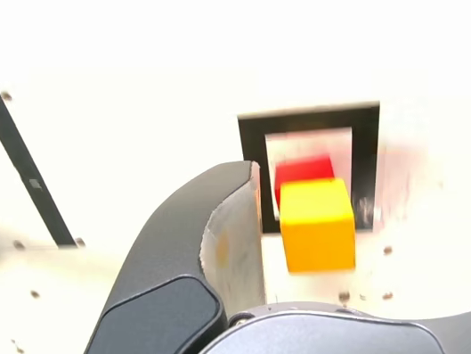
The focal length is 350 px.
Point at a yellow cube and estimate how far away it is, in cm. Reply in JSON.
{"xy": [315, 210], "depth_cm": 20.1}
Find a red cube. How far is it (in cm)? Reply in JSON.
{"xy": [313, 168], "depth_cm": 24.9}
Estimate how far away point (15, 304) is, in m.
0.377
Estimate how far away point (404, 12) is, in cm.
20.4
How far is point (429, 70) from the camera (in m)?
0.219
